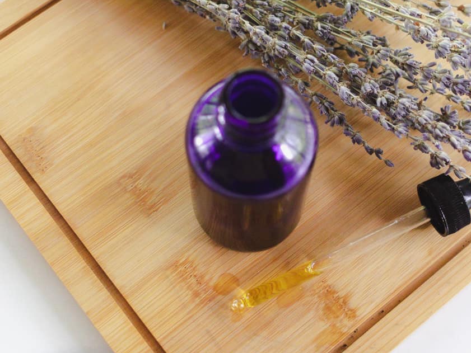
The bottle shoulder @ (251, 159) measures 0.047 m across.
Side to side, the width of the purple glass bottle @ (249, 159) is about 0.045 m.
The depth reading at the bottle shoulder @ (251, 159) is 0.344 m.
